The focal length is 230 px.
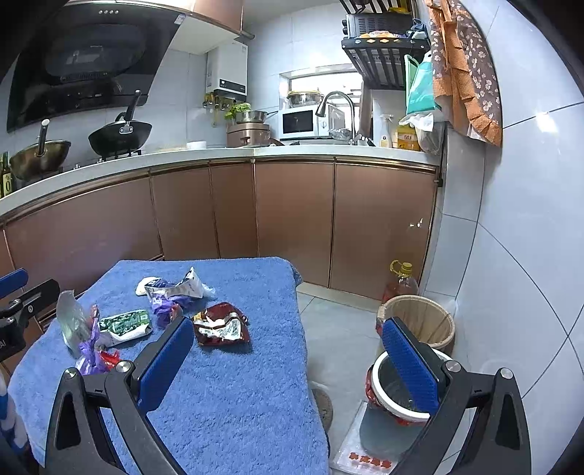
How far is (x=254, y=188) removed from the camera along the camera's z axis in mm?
1164

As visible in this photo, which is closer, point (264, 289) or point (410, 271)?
point (264, 289)

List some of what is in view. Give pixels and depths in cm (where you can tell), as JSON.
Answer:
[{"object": "oil bottle", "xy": [400, 282], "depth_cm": 84.0}, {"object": "dark red wrapper", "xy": [221, 325], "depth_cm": 34.2}, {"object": "woven basket", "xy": [419, 319], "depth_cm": 73.1}, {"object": "white-rimmed trash bin", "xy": [392, 391], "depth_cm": 48.2}, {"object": "tiled wall", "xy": [510, 255]}]

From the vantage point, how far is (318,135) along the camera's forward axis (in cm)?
135.8

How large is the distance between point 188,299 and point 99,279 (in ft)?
1.29

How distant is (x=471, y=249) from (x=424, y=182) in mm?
324

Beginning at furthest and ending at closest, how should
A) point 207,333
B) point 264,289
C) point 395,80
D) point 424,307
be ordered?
point 395,80 → point 424,307 → point 264,289 → point 207,333

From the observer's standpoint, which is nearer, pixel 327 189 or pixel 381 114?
pixel 327 189

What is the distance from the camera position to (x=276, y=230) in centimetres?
119.0

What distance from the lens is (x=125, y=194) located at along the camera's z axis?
22.70 inches

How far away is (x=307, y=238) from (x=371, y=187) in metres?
0.41

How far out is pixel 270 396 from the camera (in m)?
0.24

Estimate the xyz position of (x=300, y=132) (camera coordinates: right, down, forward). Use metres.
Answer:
(0.088, -0.857, 1.428)

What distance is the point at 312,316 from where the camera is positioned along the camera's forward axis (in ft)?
3.57

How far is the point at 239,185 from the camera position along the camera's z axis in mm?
1060

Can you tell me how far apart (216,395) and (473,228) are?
0.83 meters

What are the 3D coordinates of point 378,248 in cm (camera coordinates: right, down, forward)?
(40.1, -2.4, 94.3)

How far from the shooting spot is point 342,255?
105.0cm
